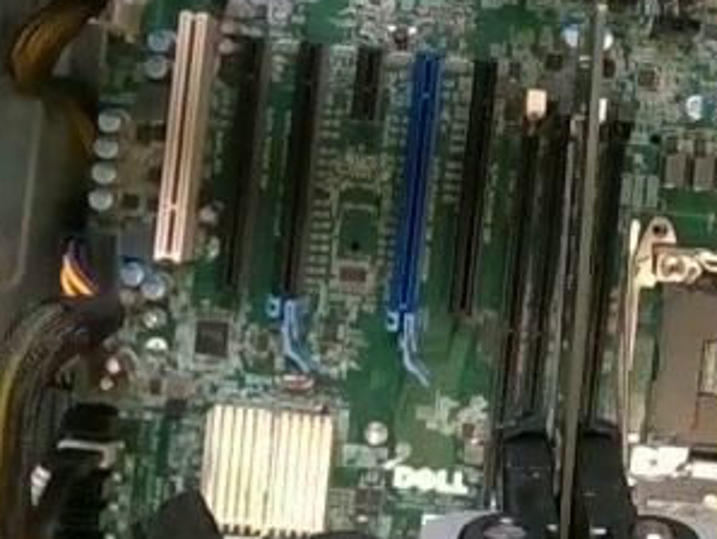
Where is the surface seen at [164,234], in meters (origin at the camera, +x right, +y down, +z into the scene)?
(-0.065, -0.012, 0.333)

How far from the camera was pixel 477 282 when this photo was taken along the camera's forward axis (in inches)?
13.28

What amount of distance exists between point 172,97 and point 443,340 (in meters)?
0.126

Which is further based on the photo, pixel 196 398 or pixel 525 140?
pixel 196 398

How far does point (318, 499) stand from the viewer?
0.342 m

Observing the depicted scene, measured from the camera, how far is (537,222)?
331 millimetres

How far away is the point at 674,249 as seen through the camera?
1.065ft

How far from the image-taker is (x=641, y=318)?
0.331 meters

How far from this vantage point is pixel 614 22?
0.325 metres

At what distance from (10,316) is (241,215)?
0.260 ft

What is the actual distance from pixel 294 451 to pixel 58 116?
140mm

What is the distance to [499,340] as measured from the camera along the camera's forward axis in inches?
13.24

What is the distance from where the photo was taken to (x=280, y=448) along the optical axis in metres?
0.341

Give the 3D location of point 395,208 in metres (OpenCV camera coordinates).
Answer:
(0.014, -0.022, 0.338)

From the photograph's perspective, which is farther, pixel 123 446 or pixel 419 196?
pixel 123 446

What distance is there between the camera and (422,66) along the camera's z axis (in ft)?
1.067

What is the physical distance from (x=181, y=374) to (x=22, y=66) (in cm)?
12.3

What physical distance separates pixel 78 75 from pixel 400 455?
0.175m

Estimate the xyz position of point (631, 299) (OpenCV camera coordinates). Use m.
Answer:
(0.097, 0.011, 0.328)

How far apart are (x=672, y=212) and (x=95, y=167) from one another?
0.203m
